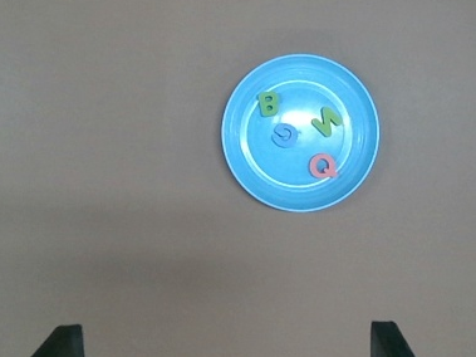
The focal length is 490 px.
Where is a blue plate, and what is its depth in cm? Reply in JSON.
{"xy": [299, 117], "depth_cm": 62.7}
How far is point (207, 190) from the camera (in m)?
0.633
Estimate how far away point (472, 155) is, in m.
0.631
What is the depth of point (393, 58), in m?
0.631
